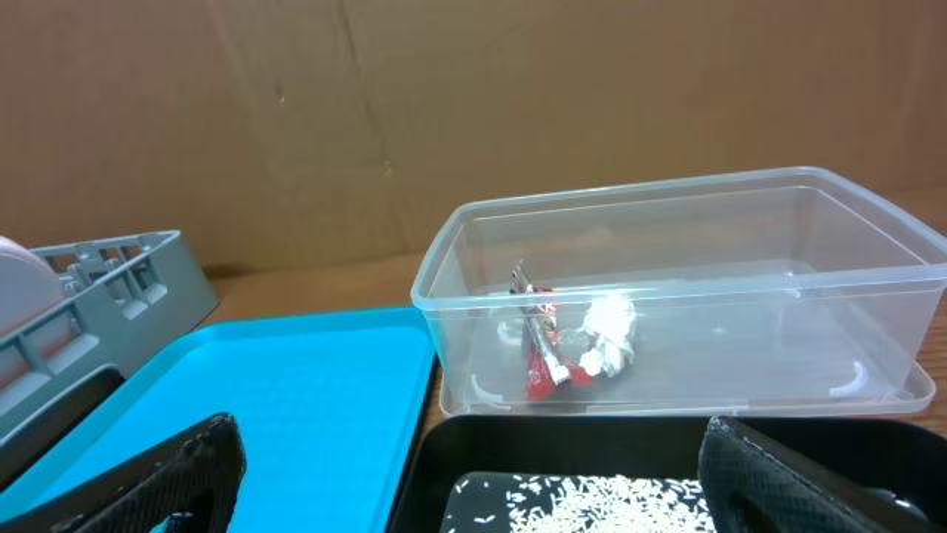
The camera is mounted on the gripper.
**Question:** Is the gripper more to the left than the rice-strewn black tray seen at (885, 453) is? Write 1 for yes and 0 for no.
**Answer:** 1

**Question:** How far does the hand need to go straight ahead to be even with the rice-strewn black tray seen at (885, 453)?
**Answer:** 4.5 in

